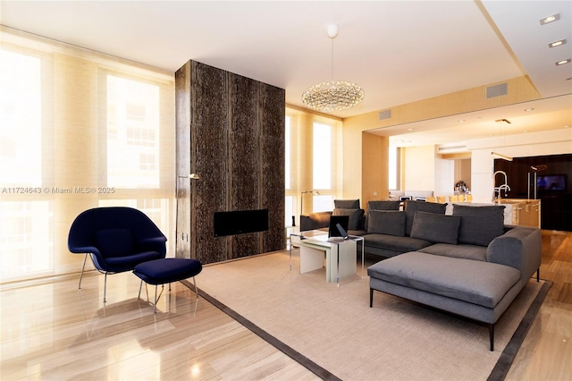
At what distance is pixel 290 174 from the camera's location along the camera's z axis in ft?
22.1

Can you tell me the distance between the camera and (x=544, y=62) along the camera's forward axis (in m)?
3.52

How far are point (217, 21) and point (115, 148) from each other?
8.28 feet

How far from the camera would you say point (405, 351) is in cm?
218

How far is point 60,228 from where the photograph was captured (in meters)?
4.01

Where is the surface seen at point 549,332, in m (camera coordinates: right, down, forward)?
(2.33, 1.26, 2.48)

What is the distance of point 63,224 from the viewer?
403 centimetres

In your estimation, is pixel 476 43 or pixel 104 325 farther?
pixel 476 43

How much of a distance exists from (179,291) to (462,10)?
4.75m

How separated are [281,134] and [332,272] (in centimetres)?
316

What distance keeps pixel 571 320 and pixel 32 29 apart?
7.04 meters

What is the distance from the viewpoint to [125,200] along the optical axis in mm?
4539

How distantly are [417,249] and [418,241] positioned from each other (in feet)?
0.82

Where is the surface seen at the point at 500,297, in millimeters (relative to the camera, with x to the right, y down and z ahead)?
(1746, 867, 2270)

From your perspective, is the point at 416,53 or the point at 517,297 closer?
the point at 517,297

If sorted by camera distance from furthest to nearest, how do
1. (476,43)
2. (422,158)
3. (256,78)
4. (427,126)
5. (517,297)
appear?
(422,158) > (427,126) > (256,78) > (476,43) > (517,297)

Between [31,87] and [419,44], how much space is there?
213 inches

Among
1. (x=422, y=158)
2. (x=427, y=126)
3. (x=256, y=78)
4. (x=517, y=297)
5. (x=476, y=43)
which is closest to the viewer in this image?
(x=517, y=297)

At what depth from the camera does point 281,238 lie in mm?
5840

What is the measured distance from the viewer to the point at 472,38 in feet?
12.4

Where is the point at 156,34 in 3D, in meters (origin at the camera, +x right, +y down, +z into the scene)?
(-1.75, -2.12, 3.79)

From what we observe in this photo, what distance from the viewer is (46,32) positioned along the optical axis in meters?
3.76
